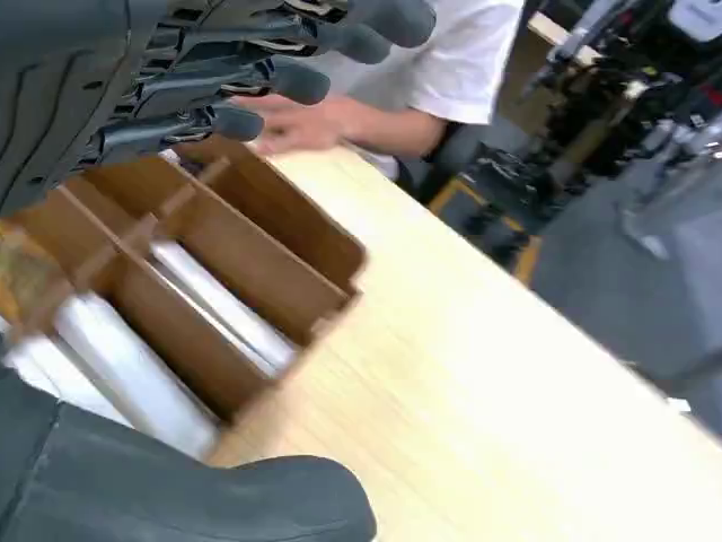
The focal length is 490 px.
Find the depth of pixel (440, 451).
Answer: 0.4 metres.
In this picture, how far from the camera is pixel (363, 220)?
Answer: 0.5 metres.
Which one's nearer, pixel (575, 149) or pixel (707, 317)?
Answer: Pixel (575, 149).
